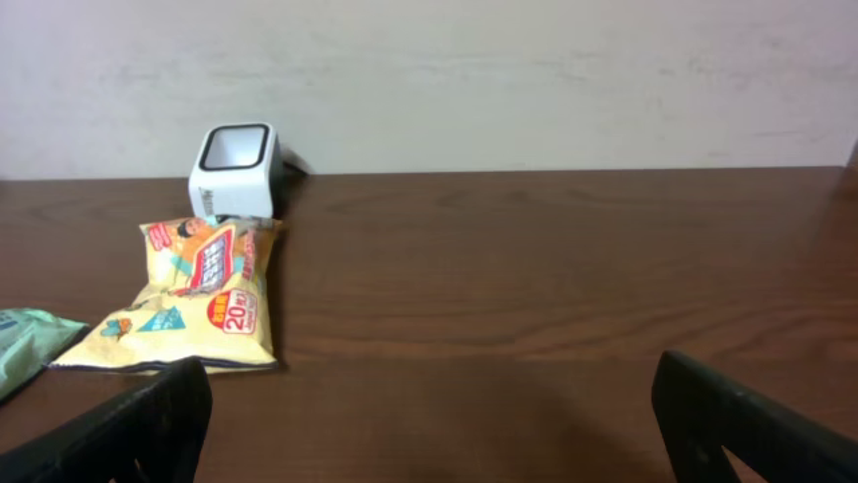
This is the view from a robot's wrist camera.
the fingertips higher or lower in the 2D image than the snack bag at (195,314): lower
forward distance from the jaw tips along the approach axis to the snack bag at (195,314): 18 centimeters
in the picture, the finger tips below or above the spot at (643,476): above
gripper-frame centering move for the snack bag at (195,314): 16 centimeters to the left / 10 centimeters down
